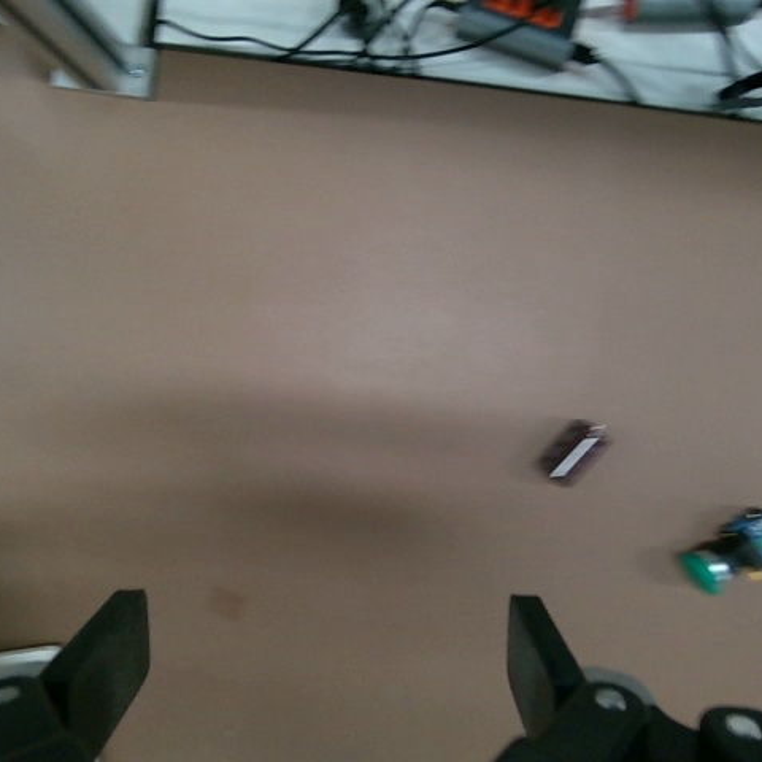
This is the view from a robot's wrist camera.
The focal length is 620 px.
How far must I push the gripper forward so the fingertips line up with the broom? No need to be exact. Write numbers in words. Not in view.
